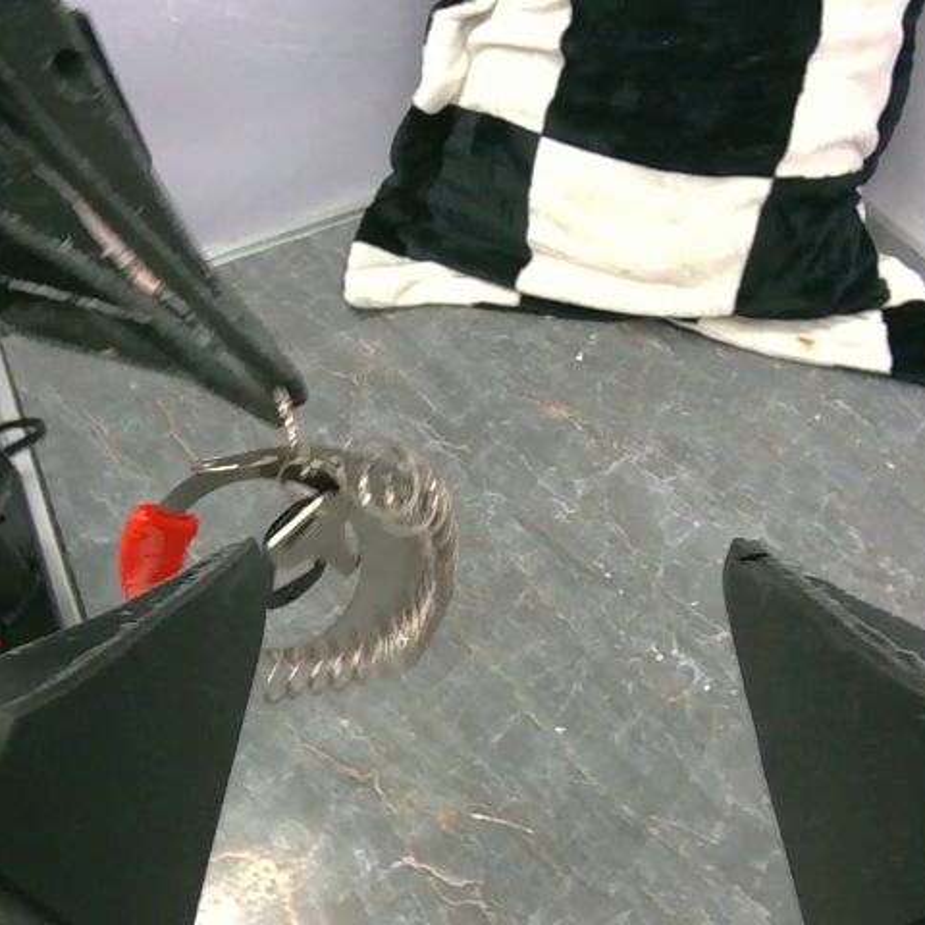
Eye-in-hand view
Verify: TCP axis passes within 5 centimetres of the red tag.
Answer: no
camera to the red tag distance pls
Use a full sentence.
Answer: The red tag appears at a camera distance of 20.8 centimetres.
